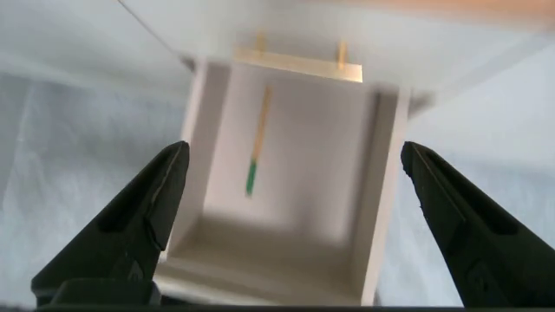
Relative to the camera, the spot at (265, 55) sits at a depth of 12.9 in.
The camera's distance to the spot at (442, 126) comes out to 20.7 in.
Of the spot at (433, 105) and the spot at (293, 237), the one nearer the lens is the spot at (433, 105).
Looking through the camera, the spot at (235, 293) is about 18.6 in away.
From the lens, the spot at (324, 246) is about 23.4 in away.
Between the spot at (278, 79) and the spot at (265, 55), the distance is 11.4 in.
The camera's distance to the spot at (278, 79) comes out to 24.2 in.
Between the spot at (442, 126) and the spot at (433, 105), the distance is 5.1 in.
